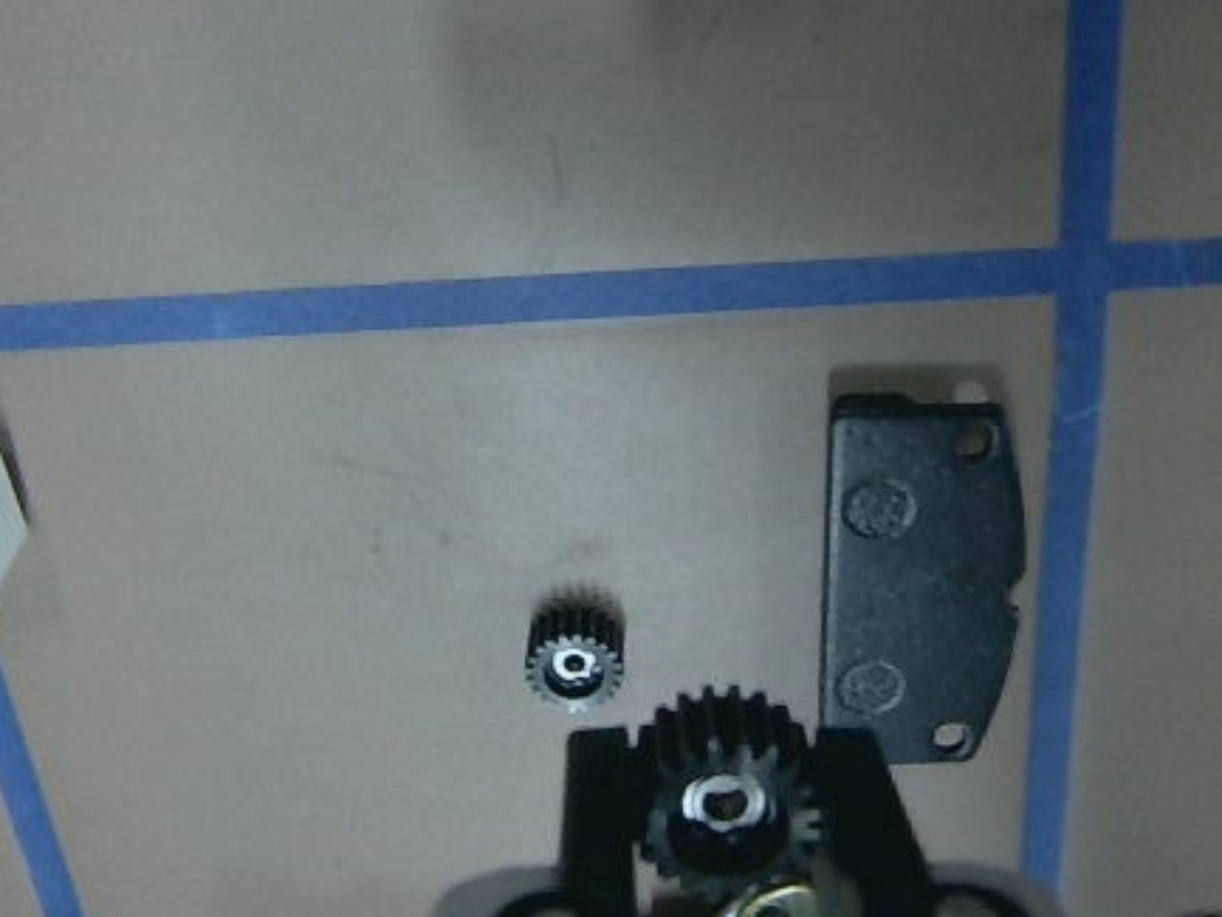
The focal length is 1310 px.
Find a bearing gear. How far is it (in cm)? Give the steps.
Location: (735, 822)
Edges: (723, 694), (734, 891)
Size in pixels = sqrt((734 - 723)^2 + (891 - 694)^2) = 197 px
True size: about 2.2 cm
Depth = focal length * true size / size in pixels = 1310 * 2.2 / 197 = 14.6 cm
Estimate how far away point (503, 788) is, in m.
0.293
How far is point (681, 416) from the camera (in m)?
0.256
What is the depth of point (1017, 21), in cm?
22.6
